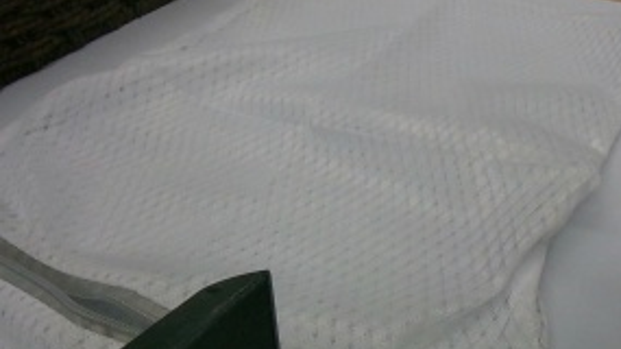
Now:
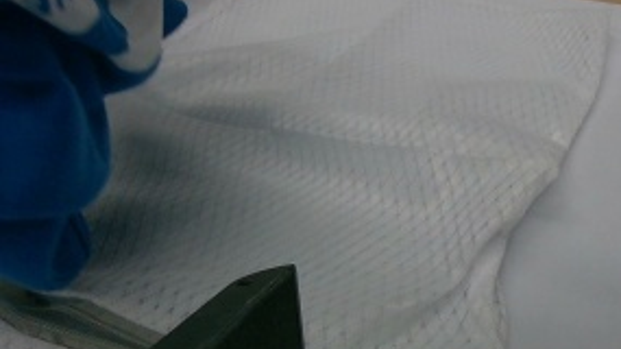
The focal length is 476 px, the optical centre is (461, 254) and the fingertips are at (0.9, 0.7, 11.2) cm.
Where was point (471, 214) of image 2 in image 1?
[513, 221]
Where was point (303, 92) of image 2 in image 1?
[342, 90]
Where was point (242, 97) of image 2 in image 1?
[281, 92]
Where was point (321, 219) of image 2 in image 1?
[360, 219]
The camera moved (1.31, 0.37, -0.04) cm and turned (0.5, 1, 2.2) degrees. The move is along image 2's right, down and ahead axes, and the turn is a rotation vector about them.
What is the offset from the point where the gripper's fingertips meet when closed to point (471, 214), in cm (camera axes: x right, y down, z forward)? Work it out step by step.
Same point in image 1: (513, 221)
Lens distortion: small
Corrected for the turn = (513, 221) rotated by (-0.5, -1, -2.2) degrees = (503, 223)
Shift in x = 503 - 471 = 32 px
Pixels from centre = 503 - 461 = 42 px
Depth = (focal length * move right - pixels from centre * move ahead) / shift = (476 * 1.31 - 42 * (-0.04)) / 32 = (623.56 - (-1.68)) / 32 = 625.24 / 32 = 19.5 cm
Right of the camera = (x - centre x) * depth / focal length = (471 - 461) * 19.5 / 476 = 0.4 cm
Down from the camera = (y - centre y) * depth / focal length = (214 - 254) * 19.5 / 476 = -1.6 cm
From the fingertips = (right, down, depth) - fingertips = (0.4, -1.6, 19.5) - (0.9, 0.7, 11.2) = (-0.5, -2.3, 8.3) cm
Is that point where the fingertips would close? no
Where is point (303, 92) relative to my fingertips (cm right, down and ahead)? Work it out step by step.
Same point in image 1: (342, 90)
Lens distortion: small
Corrected for the turn = (342, 90) rotated by (-0.5, -1, -2.2) degrees = (327, 99)
Shift in x = 327 - 303 = 24 px
Pixels from centre = 327 - 461 = -134 px
Depth = (focal length * move right - pixels from centre * move ahead) / shift = (476 * 1.31 - (-134) * (-0.04)) / 24 = (623.56 - 5.36) / 24 = 618.2 / 24 = 25.8 cm
Right of the camera = (x - centre x) * depth / focal length = (303 - 461) * 25.8 / 476 = -8.6 cm
Down from the camera = (y - centre y) * depth / focal length = (92 - 254) * 25.8 / 476 = -8.8 cm
From the fingertips = (right, down, depth) - fingertips = (-8.6, -8.8, 25.8) - (0.9, 0.7, 11.2) = (-9.5, -9.5, 14.6) cm
Is that point where the fingertips would close? no
